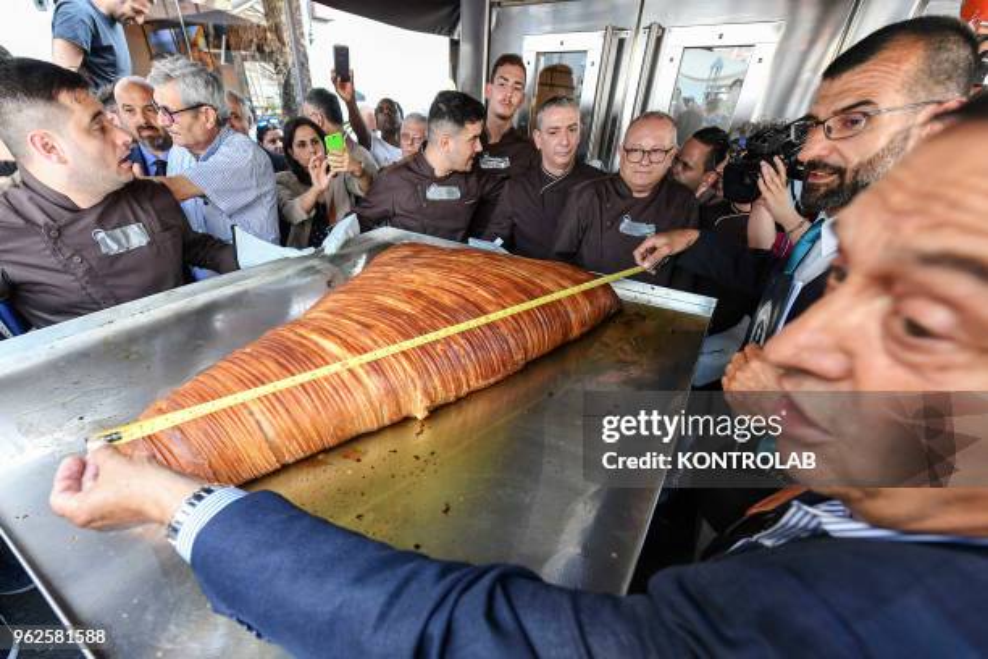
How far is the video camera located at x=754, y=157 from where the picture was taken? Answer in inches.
Around 57.4 in.
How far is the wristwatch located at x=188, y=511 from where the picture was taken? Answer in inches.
Around 19.7 in.
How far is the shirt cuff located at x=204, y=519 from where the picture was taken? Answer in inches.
Around 19.3 in.
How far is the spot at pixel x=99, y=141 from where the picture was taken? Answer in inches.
Around 45.1 in.
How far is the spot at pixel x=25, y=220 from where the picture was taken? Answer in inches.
Around 44.0 in.
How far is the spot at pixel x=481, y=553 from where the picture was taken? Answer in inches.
Around 26.2 in.
